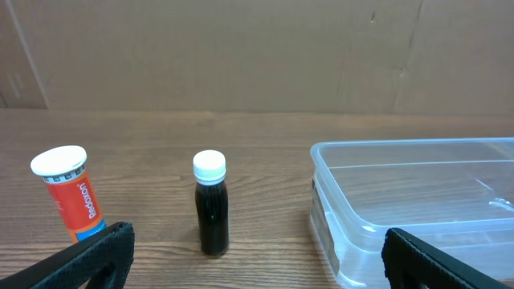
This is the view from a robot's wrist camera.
The side-to-side move that centers the gripper on the dark bottle is 0.04 meters to the left.
Distance from the claw tips to the container at pixel (x=429, y=187) is estimated at 0.35 meters.
For the fingertips to be even with the dark bottle, the arm must advance 0.12 meters.
